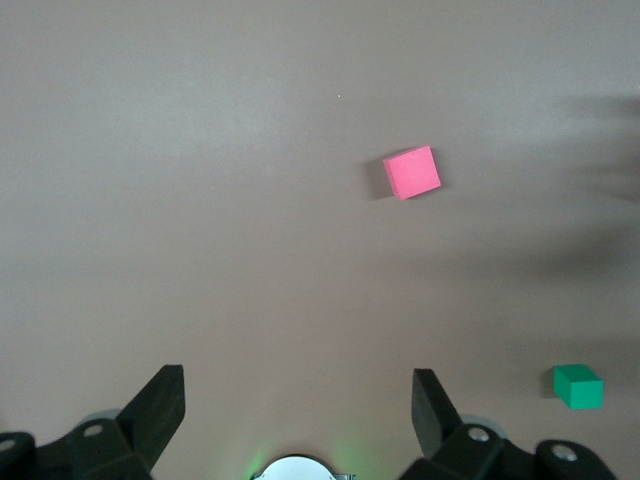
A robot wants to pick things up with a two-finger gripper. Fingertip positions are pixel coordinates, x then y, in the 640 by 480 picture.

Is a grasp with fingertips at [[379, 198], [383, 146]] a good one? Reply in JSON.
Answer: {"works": false, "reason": "slips"}

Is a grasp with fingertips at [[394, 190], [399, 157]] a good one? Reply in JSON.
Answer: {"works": false, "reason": "too_narrow"}

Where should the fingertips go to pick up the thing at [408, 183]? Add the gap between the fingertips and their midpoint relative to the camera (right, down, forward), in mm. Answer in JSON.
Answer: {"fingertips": [[384, 181], [436, 162]], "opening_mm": 80, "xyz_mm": [127, -106, 566]}

